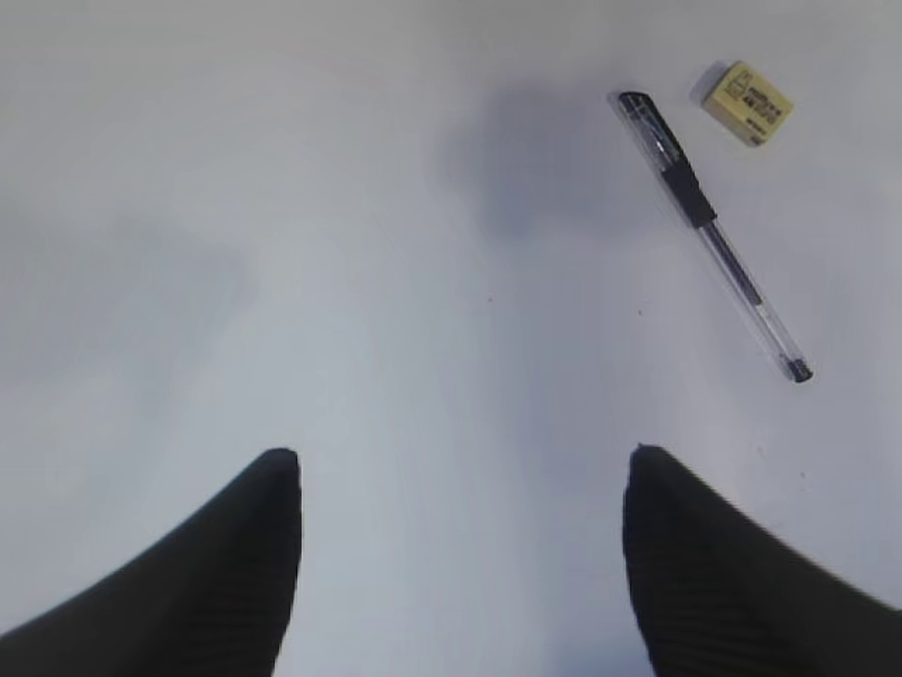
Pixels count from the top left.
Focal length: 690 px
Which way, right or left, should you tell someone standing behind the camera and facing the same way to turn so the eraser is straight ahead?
right
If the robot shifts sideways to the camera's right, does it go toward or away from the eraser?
toward
